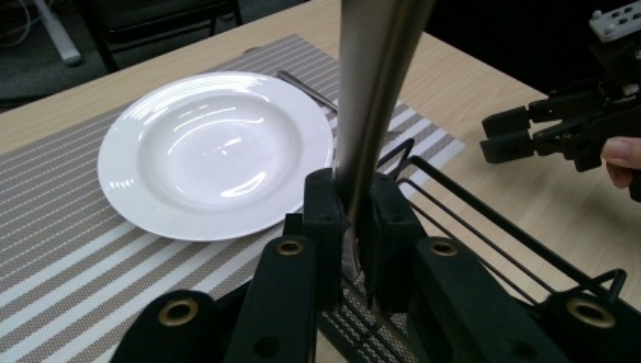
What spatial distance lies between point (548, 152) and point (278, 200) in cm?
22.7

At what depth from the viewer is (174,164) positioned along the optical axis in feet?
1.049

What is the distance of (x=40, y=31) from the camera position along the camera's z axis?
5.035ft

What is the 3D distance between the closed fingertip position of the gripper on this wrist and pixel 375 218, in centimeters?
3.2

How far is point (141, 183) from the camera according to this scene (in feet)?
0.925

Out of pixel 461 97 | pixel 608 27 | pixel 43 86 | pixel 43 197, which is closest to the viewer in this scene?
pixel 608 27

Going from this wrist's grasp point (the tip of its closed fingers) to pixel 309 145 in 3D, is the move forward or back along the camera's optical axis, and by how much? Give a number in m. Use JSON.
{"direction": "forward", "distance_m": 0.205}

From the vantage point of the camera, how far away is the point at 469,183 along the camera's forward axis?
13.41 inches

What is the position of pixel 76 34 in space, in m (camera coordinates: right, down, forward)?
(-1.162, -0.702, 1.547)

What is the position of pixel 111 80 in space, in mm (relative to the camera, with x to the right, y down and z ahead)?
(-261, -125, 405)

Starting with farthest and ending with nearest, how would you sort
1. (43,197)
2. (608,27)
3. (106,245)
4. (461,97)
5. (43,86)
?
(43,86), (461,97), (43,197), (106,245), (608,27)

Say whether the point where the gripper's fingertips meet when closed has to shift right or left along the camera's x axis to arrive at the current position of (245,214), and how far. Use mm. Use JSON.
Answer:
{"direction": "left", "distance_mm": 71}

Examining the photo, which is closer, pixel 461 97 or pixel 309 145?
pixel 309 145

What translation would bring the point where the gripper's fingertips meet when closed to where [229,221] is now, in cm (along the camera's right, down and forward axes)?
(-8.3, 2.4, 14.8)

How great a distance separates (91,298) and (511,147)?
364 millimetres

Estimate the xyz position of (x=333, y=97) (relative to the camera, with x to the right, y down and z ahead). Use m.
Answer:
(0.016, -0.105, 0.410)

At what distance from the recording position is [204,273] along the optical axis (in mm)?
266

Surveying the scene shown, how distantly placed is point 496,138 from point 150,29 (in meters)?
0.983

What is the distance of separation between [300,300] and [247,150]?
296 mm

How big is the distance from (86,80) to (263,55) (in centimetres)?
128.0

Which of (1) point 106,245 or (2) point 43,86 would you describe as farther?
(2) point 43,86

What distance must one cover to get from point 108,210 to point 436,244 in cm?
31.0

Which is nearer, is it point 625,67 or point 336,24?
point 625,67

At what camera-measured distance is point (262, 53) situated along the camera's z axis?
458 mm

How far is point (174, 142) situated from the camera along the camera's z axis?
0.332 metres

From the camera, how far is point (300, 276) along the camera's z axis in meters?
0.063

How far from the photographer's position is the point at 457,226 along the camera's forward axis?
309 millimetres
